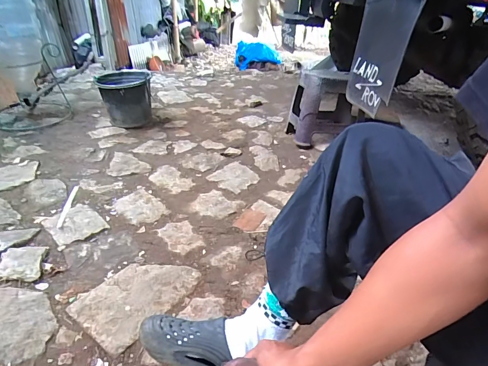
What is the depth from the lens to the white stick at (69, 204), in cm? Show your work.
Edges: (77, 185), (57, 228)
Actual span parallel to the image plane ≈ 15.2 cm
Apparent span = sqrt((77 - 57)^2 + (228 - 185)^2) = 47 px
Focal length ≈ 330 px
Depth = focal length * actual span / apparent span = 330 * 15.2 / 47 = 106.7 cm
